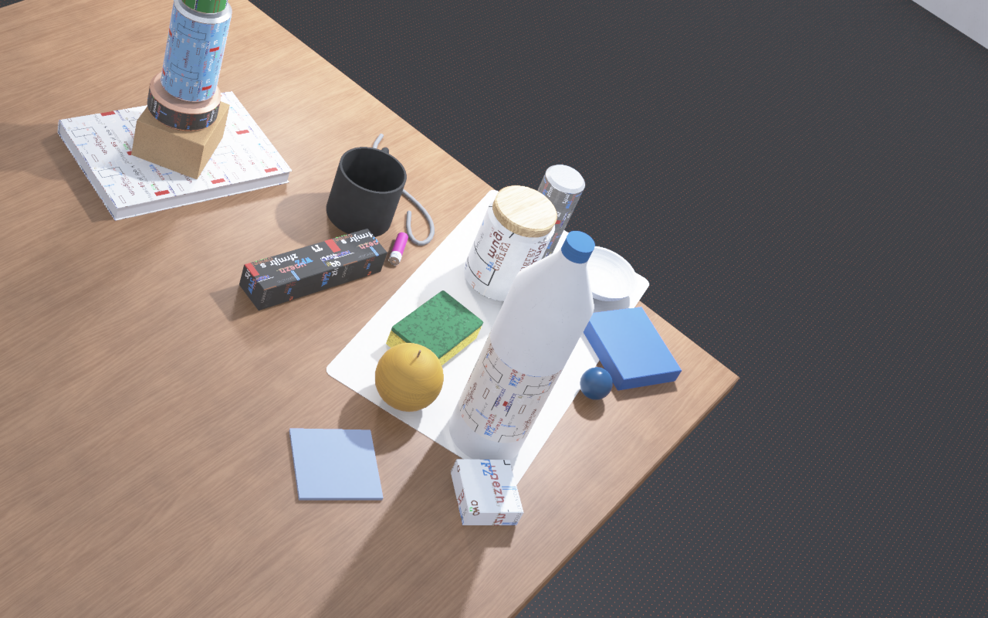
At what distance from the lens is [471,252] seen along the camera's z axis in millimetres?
1635

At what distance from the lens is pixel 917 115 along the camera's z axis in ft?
12.99

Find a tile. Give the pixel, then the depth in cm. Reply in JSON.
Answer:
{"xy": [335, 465], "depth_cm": 138.6}

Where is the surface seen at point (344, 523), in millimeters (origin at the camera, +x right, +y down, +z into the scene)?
(-155, 222, 1345)

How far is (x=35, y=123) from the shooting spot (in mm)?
1606

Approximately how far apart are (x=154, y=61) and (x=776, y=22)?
2749mm

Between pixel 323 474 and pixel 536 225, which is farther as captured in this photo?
pixel 536 225

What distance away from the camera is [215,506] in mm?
1310

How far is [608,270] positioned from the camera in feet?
5.72

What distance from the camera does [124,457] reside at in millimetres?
1316

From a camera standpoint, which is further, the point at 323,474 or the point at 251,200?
the point at 251,200

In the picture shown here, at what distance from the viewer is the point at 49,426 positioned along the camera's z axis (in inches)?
51.72

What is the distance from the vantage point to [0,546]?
1.21m

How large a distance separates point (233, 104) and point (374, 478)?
1.966 ft

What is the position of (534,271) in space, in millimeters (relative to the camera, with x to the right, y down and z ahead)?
(41, -38, 1308)

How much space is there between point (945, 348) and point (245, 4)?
203.0cm

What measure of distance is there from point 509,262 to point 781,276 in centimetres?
173.3

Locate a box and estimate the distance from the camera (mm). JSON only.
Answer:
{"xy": [312, 269], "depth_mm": 1532}

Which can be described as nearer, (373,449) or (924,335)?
(373,449)
